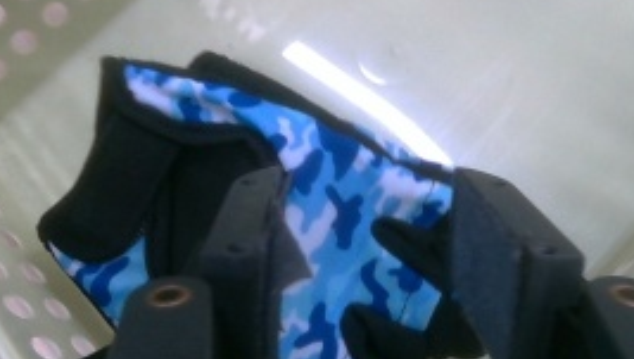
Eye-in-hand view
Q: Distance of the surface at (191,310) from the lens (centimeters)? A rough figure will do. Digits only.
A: 7
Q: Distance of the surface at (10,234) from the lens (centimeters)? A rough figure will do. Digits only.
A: 17
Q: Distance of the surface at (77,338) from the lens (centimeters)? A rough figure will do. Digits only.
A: 15
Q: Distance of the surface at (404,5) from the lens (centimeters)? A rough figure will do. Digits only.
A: 19
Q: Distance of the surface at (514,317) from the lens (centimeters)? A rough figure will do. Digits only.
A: 7
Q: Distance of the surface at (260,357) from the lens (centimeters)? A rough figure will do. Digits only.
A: 7
